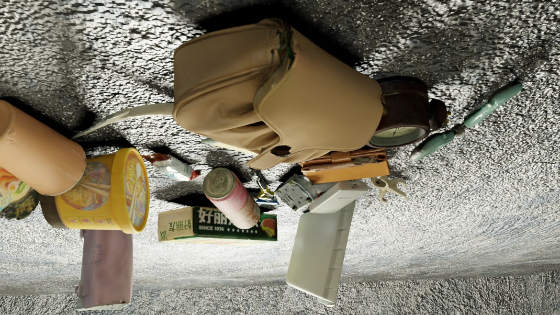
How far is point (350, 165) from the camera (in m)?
0.735
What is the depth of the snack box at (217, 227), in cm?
99.7
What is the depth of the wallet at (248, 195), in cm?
94.4
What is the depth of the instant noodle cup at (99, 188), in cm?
66.1
